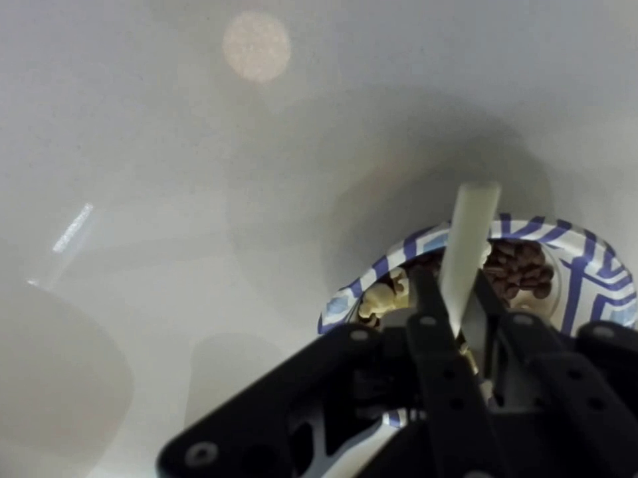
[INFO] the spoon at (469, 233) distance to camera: 14.7 centimetres.
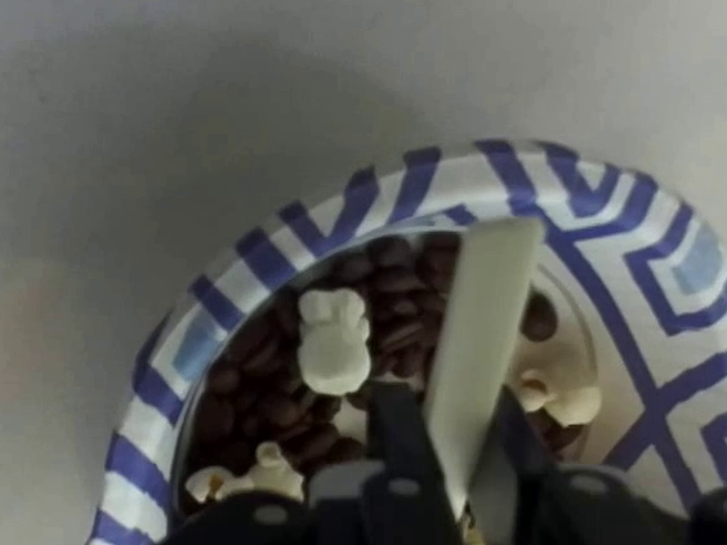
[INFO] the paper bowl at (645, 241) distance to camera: 19.5 centimetres.
